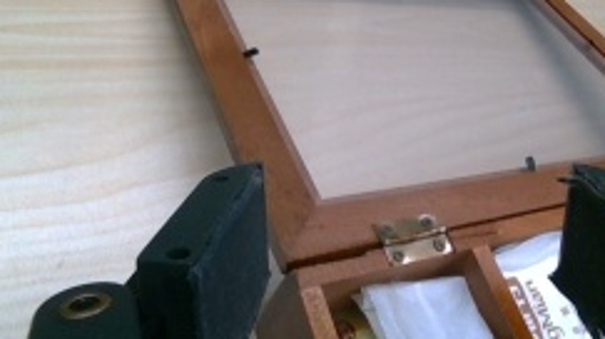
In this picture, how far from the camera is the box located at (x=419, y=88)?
about 29.3 centimeters
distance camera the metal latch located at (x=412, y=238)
about 17.3 centimeters
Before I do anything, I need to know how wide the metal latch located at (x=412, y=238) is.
about 1.4 centimeters
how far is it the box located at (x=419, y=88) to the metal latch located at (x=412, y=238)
about 13.7 centimeters
